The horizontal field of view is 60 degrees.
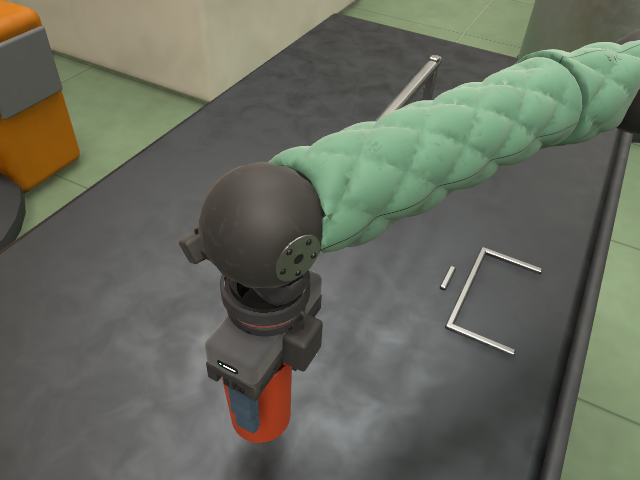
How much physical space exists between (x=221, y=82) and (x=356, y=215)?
8.404ft

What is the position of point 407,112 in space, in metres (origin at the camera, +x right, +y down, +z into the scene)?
(0.069, -0.100, 0.436)

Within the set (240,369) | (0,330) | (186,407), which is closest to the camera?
(240,369)

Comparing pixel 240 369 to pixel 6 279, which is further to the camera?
pixel 6 279

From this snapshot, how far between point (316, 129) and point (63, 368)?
64.2 centimetres

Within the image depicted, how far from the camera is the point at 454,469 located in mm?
610

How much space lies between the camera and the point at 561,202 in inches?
37.96

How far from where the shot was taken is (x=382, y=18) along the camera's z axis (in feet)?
12.15

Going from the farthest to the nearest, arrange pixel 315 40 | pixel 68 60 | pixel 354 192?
pixel 68 60, pixel 315 40, pixel 354 192

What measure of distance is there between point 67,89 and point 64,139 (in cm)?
71.6

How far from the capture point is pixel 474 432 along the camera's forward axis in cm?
64.3

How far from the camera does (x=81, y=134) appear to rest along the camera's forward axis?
8.369 ft

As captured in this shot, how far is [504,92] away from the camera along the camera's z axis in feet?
1.56

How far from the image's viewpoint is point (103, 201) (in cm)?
91.1

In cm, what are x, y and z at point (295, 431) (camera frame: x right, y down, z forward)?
(-2.8, 21.9, 63.4)

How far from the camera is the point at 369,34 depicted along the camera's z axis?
144.3cm

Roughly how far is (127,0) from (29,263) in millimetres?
2224

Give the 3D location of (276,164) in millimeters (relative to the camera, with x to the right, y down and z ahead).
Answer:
(-31, -54, 401)

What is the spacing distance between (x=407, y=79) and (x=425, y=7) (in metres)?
2.95

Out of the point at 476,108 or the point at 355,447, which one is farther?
the point at 355,447

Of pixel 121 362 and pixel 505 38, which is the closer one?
pixel 121 362

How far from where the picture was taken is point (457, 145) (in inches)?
17.20

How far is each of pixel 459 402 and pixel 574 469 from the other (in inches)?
41.84
